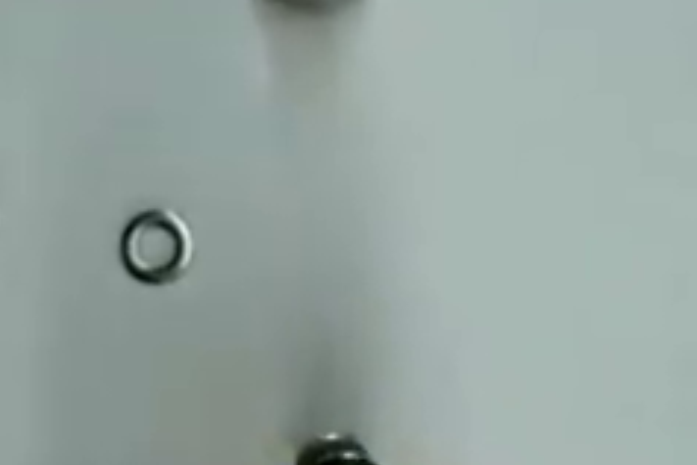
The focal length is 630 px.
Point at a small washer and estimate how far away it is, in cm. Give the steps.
Pixel: (157, 225)
Endpoints: (157, 210), (157, 284)
Apparent size = 284 - 210 = 74 px
Actual size: about 1.9 cm
Distance from the camera = focal length * actual size / apparent size = 630 * 1.9 / 74 = 16.2 cm
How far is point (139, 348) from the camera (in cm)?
15.3
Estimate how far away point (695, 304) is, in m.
0.166
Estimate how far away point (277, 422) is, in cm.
15.2
